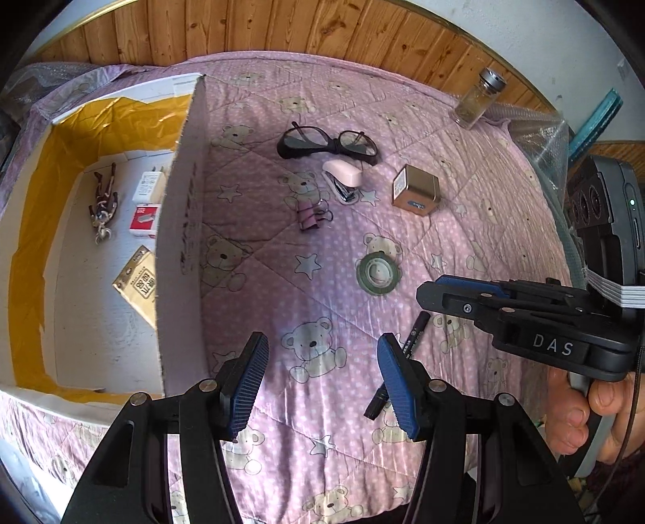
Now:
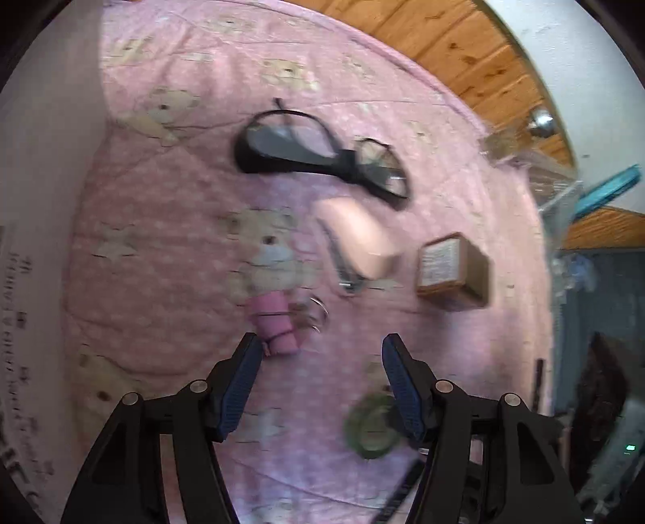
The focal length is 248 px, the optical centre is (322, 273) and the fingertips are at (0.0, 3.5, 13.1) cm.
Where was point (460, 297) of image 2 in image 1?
[414, 196]
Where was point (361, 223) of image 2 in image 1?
[342, 165]
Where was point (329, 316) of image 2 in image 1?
[337, 212]
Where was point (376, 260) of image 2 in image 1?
[350, 177]
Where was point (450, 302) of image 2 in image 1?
[411, 203]
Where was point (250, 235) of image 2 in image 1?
[294, 182]
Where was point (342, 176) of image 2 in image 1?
[333, 151]
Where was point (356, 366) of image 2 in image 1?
[358, 237]
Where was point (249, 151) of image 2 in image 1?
[285, 148]
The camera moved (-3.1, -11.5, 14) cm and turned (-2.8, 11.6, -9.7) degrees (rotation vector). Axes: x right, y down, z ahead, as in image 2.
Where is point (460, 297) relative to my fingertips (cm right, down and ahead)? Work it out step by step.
In image 1: (414, 196)
Lens distortion: too large to triangulate
Estimated depth: about 17.6 cm
Right of the camera: about 11.1 cm
Down from the camera: about 2.0 cm
From the fingertips = (right, down, depth) - fingertips = (11.1, 2.0, 17.6) - (0.0, 3.5, 13.1) = (11.1, -1.5, 4.5) cm
Between the fingers? no
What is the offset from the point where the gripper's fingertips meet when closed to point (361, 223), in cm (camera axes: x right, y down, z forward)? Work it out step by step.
In image 1: (342, 165)
Lens distortion: too large to triangulate
Estimated depth: about 13.5 cm
Right of the camera = (x - centre x) * depth / focal length = (361 - 322) * 13.5 / 248 = 2.1 cm
Down from the camera = (y - centre y) * depth / focal length = (223 - 273) * 13.5 / 248 = -2.7 cm
From the fingertips = (right, down, depth) - fingertips = (2.1, -2.7, 13.5) - (0.0, 3.5, 13.1) = (2.1, -6.2, 0.4) cm
Between the fingers? no
